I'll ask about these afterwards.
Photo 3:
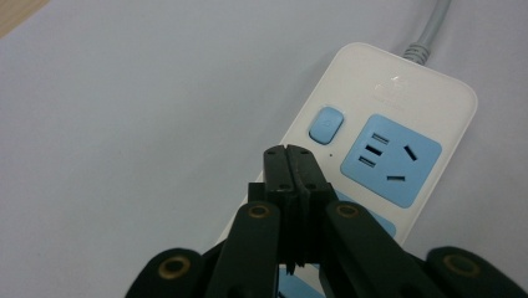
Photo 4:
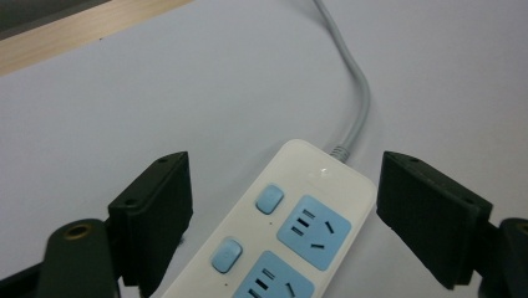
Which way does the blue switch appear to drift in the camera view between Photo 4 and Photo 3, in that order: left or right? right
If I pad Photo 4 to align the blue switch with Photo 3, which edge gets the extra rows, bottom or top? bottom
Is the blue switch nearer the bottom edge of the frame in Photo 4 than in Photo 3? yes
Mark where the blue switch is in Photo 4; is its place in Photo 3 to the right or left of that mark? right
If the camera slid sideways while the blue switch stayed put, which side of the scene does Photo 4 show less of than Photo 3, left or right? left
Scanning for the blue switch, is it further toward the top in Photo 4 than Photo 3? no
